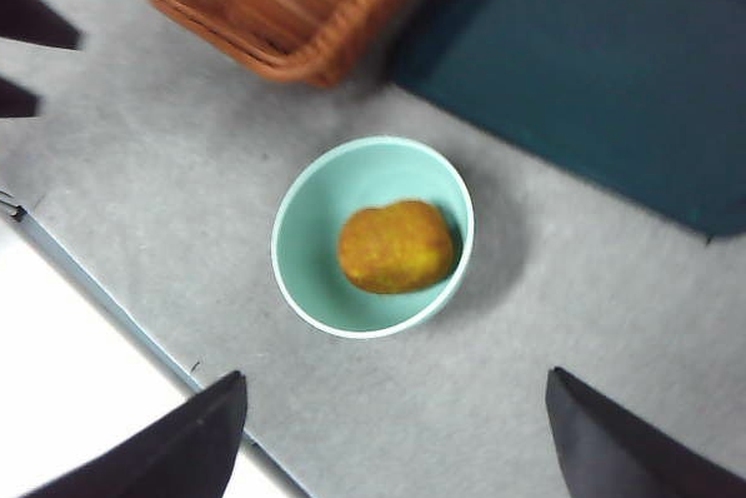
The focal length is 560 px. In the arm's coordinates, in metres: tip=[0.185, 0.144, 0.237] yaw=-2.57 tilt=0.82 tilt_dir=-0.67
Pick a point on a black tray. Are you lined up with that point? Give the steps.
Black tray: at (610, 93)
Going straight down, the gripper lands at: (520, 449)
Offset right in the image ≈ 0.074 m
Offset up in the image ≈ 0.208 m
Image right, in the arm's axes = (cos(yaw), sin(yaw)) = (cos(-2.57), sin(-2.57)) = (-0.841, -0.541)
Image up, in the arm's axes = (-sin(yaw), cos(yaw)) = (0.541, -0.841)
Move = offset right × image right + offset up × image up = 0.074 × (-0.841, -0.541) + 0.208 × (0.541, -0.841) = (0.050, -0.215) m
New position = tip + move = (0.185, 0.144) + (0.050, -0.215) = (0.235, -0.071) m
Distance to move = √(0.050² + (-0.215)²) = 0.221 m
Lined up (within 0.02 m)? 0.221 ≥ 0.02, so no
